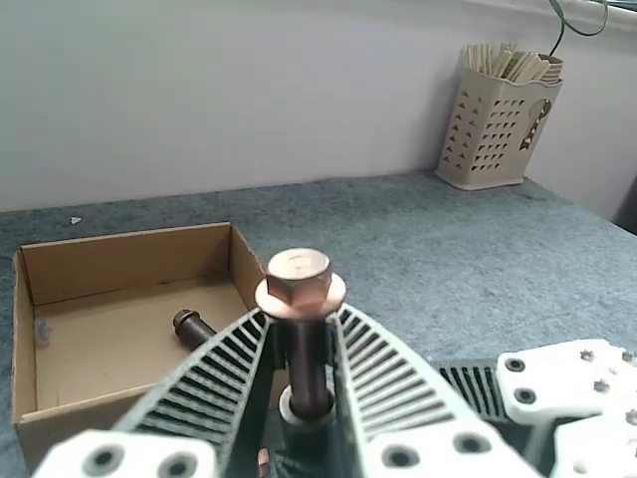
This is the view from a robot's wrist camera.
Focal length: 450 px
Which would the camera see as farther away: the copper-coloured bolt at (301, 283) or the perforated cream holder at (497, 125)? The perforated cream holder
